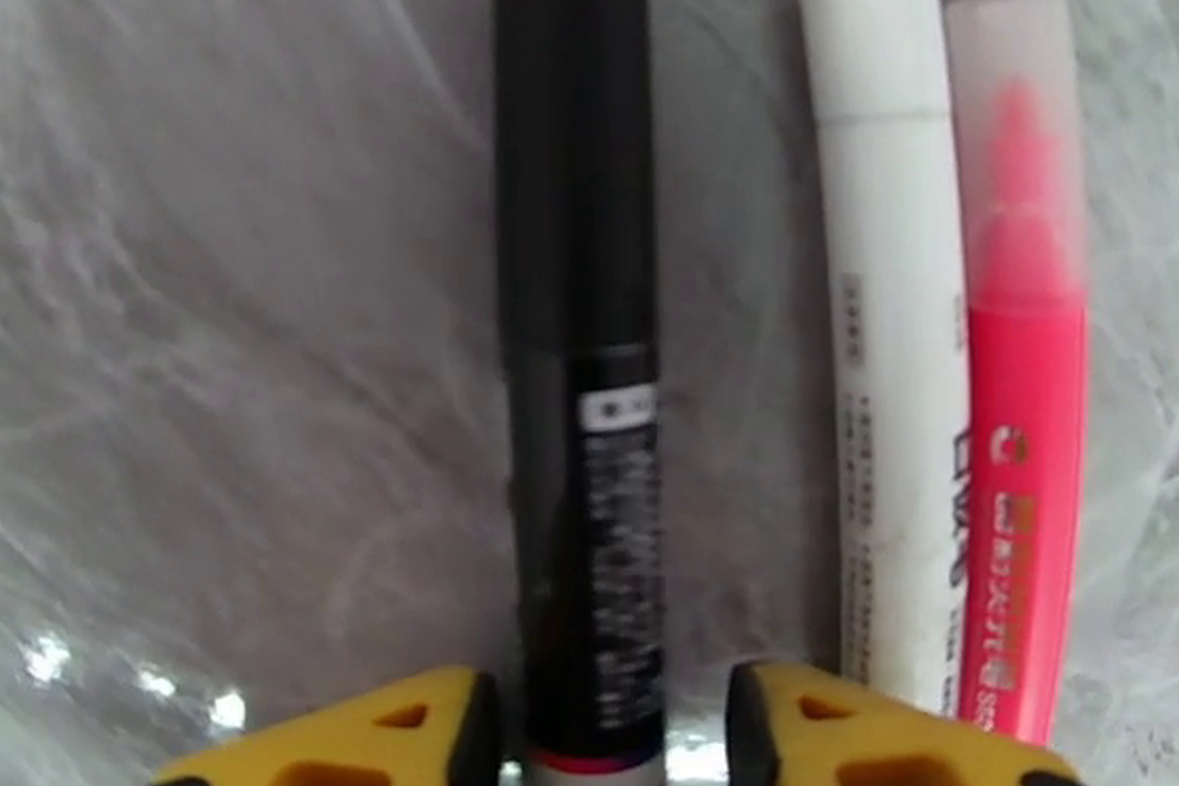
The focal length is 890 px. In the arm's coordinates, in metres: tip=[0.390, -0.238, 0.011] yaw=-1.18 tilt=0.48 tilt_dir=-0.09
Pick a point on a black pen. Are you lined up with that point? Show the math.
Black pen: at (575, 339)
Going straight down, the gripper lands at: (642, 697)
Offset right in the picture: about -0.008 m
Offset up in the picture: about 0.042 m
Picture right, in the arm's axes = (cos(yaw), sin(yaw)) = (cos(-1.18), sin(-1.18)) = (0.381, -0.925)
Picture up, in the arm's axes = (-sin(yaw), cos(yaw)) = (0.925, 0.381)
Move = offset right * picture right + offset up * picture up = -0.008 * (0.381, -0.925) + 0.042 * (0.925, 0.381) = (0.036, 0.023) m
Goal = tip + move = (0.390, -0.238) + (0.036, 0.023) = (0.426, -0.215) m
Distance to move = sqrt(0.036^2 + 0.023^2) = 0.043 m
Lined up (within 0.02 m)? 0.043 >= 0.02, so no
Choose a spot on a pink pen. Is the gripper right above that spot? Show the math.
Pink pen: at (1023, 339)
Going straight down, the gripper lands at: (642, 697)
Offset right in the picture: about 0.042 m
Offset up in the picture: about 0.040 m
Picture right, in the arm's axes = (cos(yaw), sin(yaw)) = (cos(-1.18), sin(-1.18)) = (0.381, -0.925)
Picture up, in the arm's axes = (-sin(yaw), cos(yaw)) = (0.925, 0.381)
Move = offset right * picture right + offset up * picture up = 0.042 * (0.381, -0.925) + 0.040 * (0.925, 0.381) = (0.053, -0.024) m
Goal = tip + move = (0.390, -0.238) + (0.053, -0.024) = (0.443, -0.262) m
Distance to move = sqrt(0.053^2 + (-0.024)^2) = 0.058 m
Lined up (within 0.02 m)? 0.058 >= 0.02, so no
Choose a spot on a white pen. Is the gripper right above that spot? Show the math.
White pen: at (890, 233)
Going straight down, the gripper lands at: (642, 697)
Offset right in the picture: about 0.022 m
Offset up in the picture: about 0.051 m
Picture right, in the arm's axes = (cos(yaw), sin(yaw)) = (cos(-1.18), sin(-1.18)) = (0.381, -0.925)
Picture up, in the arm's axes = (-sin(yaw), cos(yaw)) = (0.925, 0.381)
Move = offset right * picture right + offset up * picture up = 0.022 * (0.381, -0.925) + 0.051 * (0.925, 0.381) = (0.056, -0.001) m
Goal = tip + move = (0.390, -0.238) + (0.056, -0.001) = (0.446, -0.239) m
Distance to move = sqrt(0.056^2 + (-0.001)^2) = 0.056 m
Lined up (within 0.02 m)? 0.056 >= 0.02, so no
